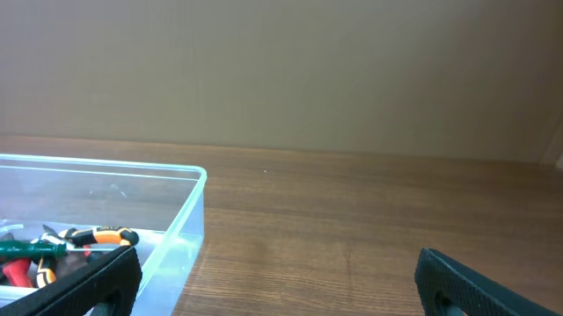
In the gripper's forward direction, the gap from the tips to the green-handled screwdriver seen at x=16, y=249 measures 154 mm.
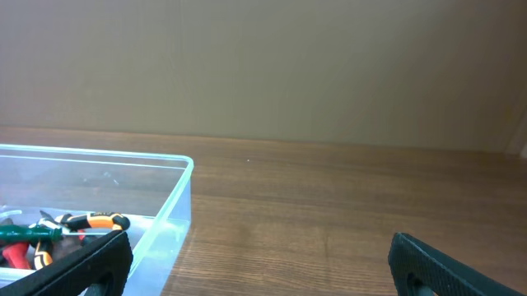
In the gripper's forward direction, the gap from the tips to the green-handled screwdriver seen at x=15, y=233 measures 154 mm.
